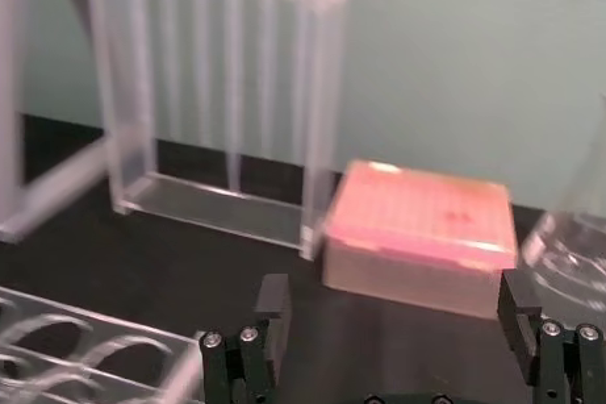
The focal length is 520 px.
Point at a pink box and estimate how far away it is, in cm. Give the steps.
Position in the image: (425, 238)
Endpoints: (326, 220), (516, 255)
Size in pixels = sqrt((516 - 326)^2 + (255 - 220)^2) = 193 px
Actual size: about 11.6 cm
Depth = focal length * actual size / size in pixels = 520 * 11.6 / 193 = 31.3 cm
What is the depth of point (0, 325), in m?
0.293
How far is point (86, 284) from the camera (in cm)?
32.2
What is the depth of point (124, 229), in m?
0.370
